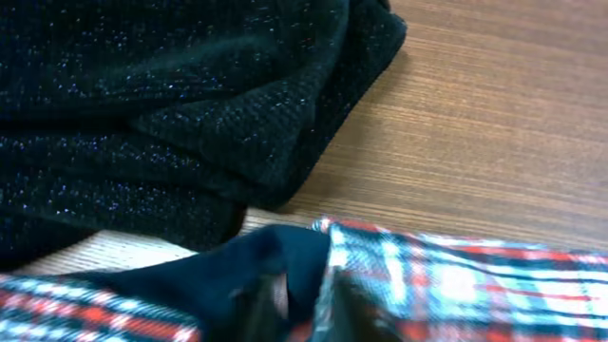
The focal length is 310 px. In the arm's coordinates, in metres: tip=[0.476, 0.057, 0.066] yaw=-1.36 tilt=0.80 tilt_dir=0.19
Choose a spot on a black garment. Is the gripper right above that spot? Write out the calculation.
Black garment: pixel (178, 101)
Going straight down, the gripper lands at: (298, 282)
Error right in the picture ≈ -0.052 m
Error up in the picture ≈ 0.071 m
Picture right, in the arm's axes = (cos(yaw), sin(yaw)) = (cos(-1.36), sin(-1.36)) = (0.209, -0.978)
Picture up, in the arm's axes = (-sin(yaw), cos(yaw)) = (0.978, 0.209)
Move = error right · picture right + error up · picture up = -0.052 · (0.209, -0.978) + 0.071 · (0.978, 0.209) = (0.059, 0.066) m
Target = tip + move = (0.476, 0.057) + (0.059, 0.066) = (0.535, 0.123) m
Distance to move = √(0.059² + 0.066²) = 0.089 m
Lined up (within 0.02 m)? 0.089 ≥ 0.02, so no
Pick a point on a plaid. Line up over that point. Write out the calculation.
Plaid: pixel (55, 308)
Going straight down, the gripper lands at: (298, 282)
Error right in the picture ≈ -0.122 m
Error up in the picture ≈ -0.015 m
Picture right, in the arm's axes = (cos(yaw), sin(yaw)) = (cos(-1.36), sin(-1.36)) = (0.209, -0.978)
Picture up, in the arm's axes = (-sin(yaw), cos(yaw)) = (0.978, 0.209)
Move = error right · picture right + error up · picture up = -0.122 · (0.209, -0.978) + (-0.015) · (0.978, 0.209) = (-0.040, 0.116) m
Target = tip + move = (0.476, 0.057) + (-0.040, 0.116) = (0.436, 0.173) m
Distance to move = √((-0.040)² + 0.116²) = 0.123 m
Lined up already (within 0.02 m)? 0.123 ≥ 0.02, so no
